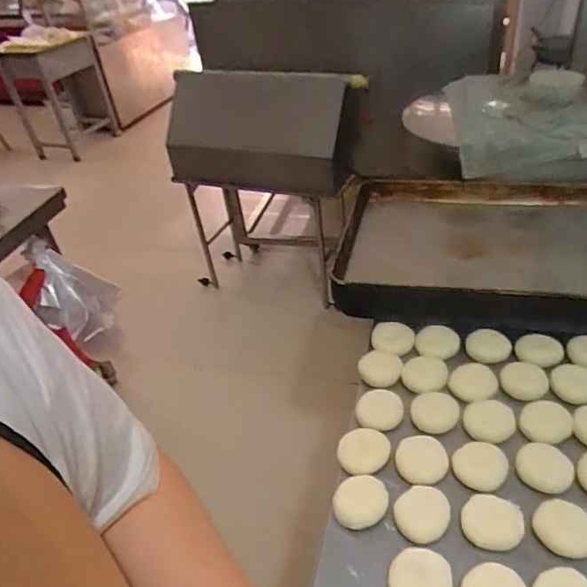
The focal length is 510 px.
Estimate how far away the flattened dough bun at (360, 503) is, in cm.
63.6
